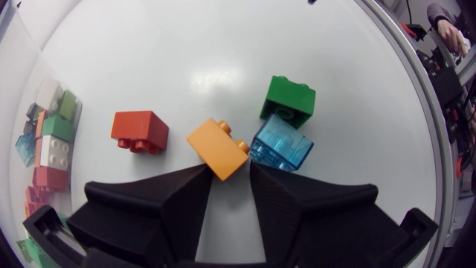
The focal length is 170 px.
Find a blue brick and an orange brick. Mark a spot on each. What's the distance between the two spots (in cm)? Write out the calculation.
Blue brick: pixel (281, 145), depth ≈ 9.1 cm
Orange brick: pixel (218, 149), depth ≈ 9.2 cm
Difference across the image ≈ 3.5 cm
Depth difference = 9.2 - 9.1 = 0.1 cm
Straight-line distance = sqrt(difference across the image^2 + depth difference^2) = sqrt(3.5^2 + 0.1^2) = 3.5 cm
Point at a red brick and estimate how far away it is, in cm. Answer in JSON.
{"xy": [140, 130], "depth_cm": 9.3}
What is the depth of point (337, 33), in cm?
16.9
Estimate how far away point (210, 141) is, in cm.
9.3
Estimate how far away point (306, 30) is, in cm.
16.7
